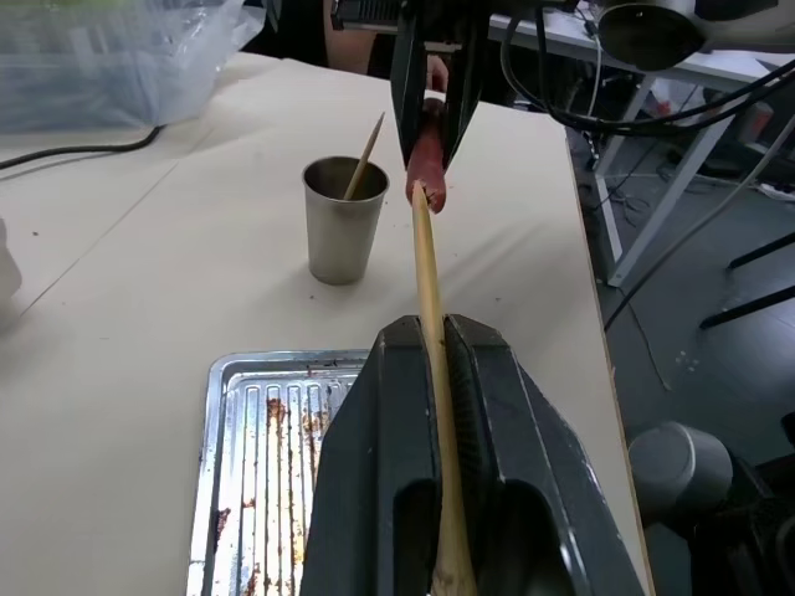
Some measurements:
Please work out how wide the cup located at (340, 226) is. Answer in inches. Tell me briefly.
Somewhere near 2 inches.
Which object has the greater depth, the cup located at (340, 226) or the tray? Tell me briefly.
I think the cup.
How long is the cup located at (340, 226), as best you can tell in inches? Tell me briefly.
Maybe 4 inches.
